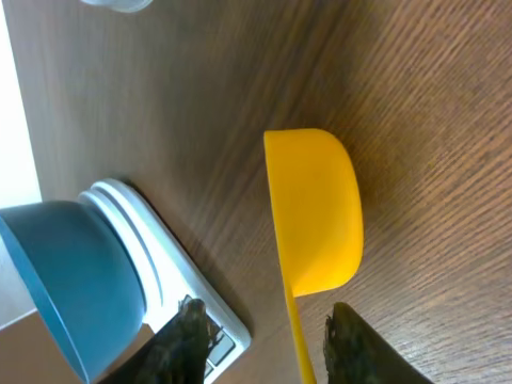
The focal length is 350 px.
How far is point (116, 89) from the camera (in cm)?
28.2
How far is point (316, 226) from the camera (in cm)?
12.1
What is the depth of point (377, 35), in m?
0.124
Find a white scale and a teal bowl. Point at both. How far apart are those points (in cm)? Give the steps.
White scale: at (171, 277), depth ≈ 28.4 cm
Teal bowl: at (66, 250), depth ≈ 25.3 cm
Difference in the image plane ≈ 7.4 cm
Depth difference = 28.4 − 25.3 = 3.1 cm
Distance = √(difference in the image plane² + depth difference²) = √(7.4² + 3.1²) = 8.0 cm
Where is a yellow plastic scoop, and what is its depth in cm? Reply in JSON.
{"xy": [310, 174], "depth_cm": 12.3}
